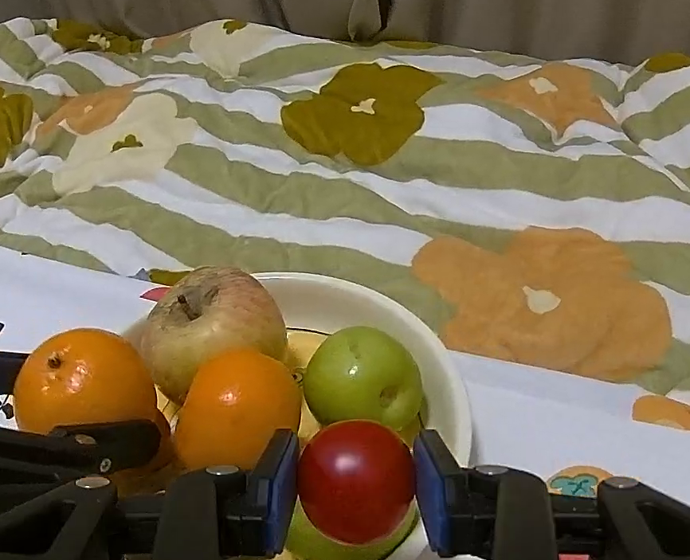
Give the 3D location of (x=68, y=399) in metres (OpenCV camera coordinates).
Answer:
(-0.102, 0.043, 0.200)

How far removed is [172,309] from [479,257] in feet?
1.474

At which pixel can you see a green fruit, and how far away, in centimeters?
(363, 375), 25.6 centimeters

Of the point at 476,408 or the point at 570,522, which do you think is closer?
the point at 570,522

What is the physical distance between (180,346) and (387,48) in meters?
1.015

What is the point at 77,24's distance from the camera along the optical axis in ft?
4.559

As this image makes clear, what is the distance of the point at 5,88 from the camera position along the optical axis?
111.2cm

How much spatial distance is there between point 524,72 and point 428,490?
105.9 cm

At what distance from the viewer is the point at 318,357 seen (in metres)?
0.271

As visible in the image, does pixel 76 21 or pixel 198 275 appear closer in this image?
pixel 198 275

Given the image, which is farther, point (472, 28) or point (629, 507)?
point (472, 28)

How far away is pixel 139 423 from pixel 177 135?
809 mm

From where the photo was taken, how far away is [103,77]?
122.7cm

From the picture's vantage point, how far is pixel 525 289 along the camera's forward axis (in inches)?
24.13

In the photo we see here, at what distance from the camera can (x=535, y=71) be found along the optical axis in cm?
102.5

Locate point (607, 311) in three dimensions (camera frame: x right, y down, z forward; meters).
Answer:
(0.268, 0.031, 0.566)

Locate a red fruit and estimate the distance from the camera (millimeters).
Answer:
[355,483], 127 millimeters

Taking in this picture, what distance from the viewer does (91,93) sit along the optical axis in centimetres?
116.1

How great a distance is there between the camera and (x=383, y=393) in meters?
0.255
